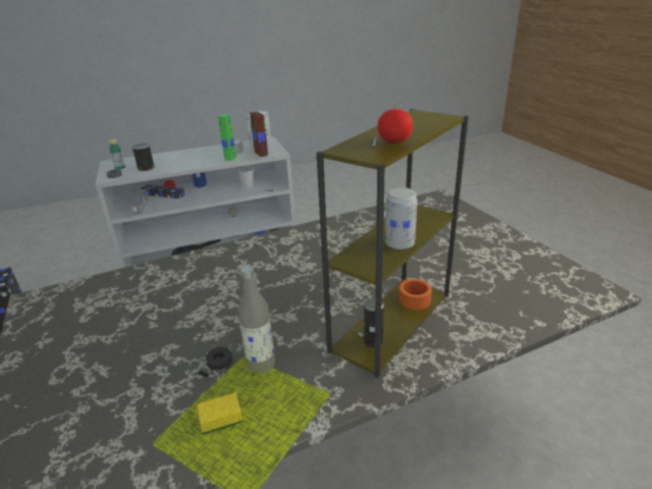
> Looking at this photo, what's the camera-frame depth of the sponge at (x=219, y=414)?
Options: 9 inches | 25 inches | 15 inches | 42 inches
42 inches
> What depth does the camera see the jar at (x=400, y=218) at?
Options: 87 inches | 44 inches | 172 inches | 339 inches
44 inches
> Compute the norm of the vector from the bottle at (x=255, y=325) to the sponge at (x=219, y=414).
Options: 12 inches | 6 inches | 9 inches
9 inches
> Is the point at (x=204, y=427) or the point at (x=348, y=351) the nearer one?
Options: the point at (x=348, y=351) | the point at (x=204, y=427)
the point at (x=204, y=427)
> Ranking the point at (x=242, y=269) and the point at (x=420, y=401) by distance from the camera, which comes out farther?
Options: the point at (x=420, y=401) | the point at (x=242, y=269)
the point at (x=420, y=401)
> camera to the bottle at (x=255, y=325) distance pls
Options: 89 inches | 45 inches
45 inches
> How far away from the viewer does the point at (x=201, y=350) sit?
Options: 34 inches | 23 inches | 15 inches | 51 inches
51 inches
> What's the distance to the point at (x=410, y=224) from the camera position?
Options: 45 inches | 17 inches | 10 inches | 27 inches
45 inches
